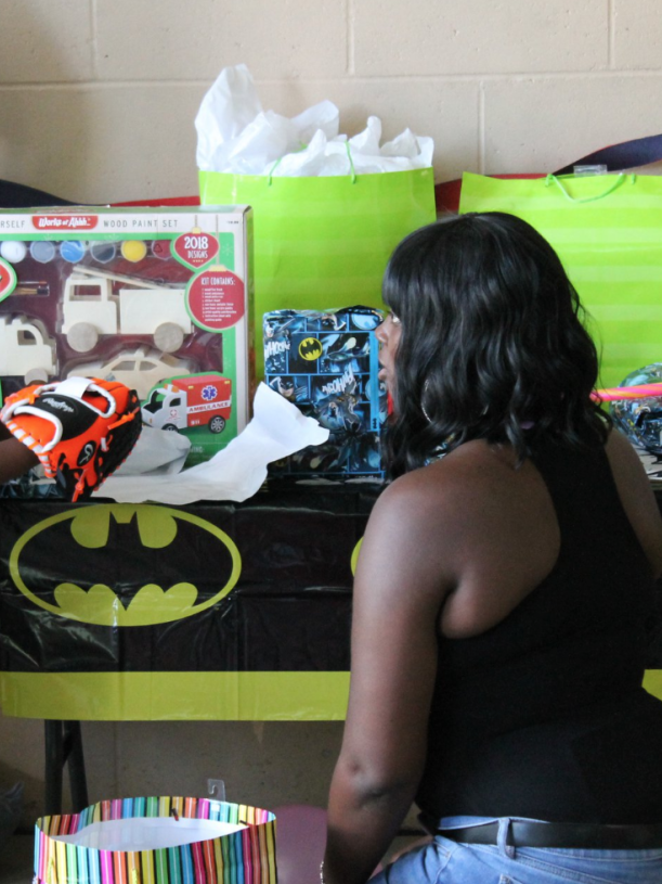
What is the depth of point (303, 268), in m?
4.449
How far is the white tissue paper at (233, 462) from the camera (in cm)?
423.0
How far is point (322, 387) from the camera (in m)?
4.262
